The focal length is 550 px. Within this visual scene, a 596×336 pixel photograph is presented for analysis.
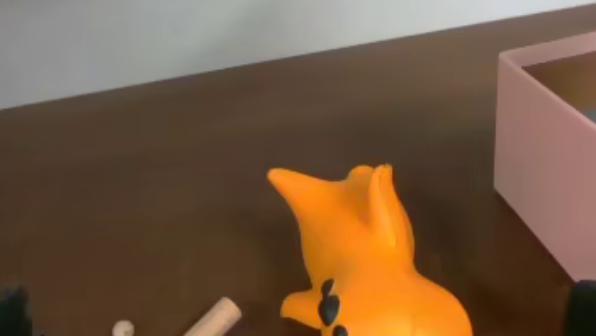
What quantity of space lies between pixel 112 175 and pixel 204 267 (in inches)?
6.18

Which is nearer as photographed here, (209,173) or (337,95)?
(209,173)

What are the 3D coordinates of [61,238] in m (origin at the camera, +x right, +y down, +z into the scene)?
(-0.172, 0.051, 0.408)

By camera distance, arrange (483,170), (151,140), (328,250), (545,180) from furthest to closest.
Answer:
1. (151,140)
2. (483,170)
3. (545,180)
4. (328,250)

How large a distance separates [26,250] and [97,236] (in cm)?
5.2

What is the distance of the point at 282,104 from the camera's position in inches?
20.87

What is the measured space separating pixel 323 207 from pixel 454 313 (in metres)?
0.091

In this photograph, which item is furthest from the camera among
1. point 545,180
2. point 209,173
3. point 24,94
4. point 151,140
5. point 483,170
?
point 24,94

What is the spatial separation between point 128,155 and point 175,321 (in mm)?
211

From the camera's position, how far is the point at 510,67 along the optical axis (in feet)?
1.021

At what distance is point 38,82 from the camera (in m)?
0.611

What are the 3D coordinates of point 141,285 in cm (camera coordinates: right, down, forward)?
(-9.8, 7.3, 35.6)

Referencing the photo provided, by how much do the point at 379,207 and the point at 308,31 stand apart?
37.5 cm

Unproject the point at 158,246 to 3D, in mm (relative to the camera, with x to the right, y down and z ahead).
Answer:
(-95, 53, 384)

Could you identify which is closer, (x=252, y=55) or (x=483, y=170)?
(x=483, y=170)

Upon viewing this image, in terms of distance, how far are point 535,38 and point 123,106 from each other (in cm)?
44.2

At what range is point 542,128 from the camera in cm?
29.6

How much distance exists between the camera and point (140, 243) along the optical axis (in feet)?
1.283

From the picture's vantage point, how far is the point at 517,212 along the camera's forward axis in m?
0.357

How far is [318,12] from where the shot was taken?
59.8 cm

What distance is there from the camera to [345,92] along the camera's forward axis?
1.740 feet

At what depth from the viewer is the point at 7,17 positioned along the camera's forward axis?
1.867 ft

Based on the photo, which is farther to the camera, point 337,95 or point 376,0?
point 376,0
